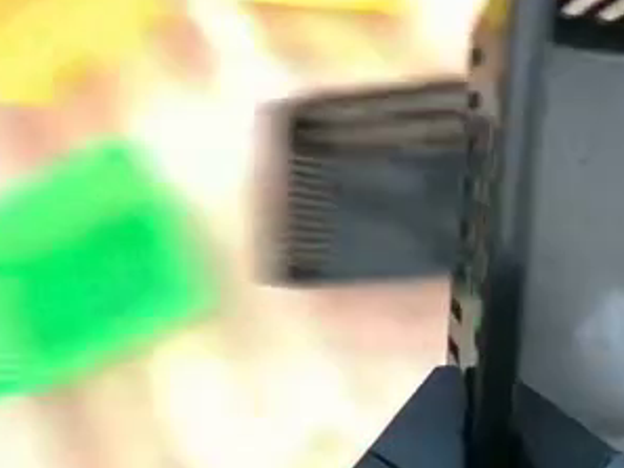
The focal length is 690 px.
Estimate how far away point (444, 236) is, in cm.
41.6
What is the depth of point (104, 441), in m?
0.421
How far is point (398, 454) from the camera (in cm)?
7.5
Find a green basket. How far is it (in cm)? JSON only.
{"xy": [66, 271], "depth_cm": 44.7}
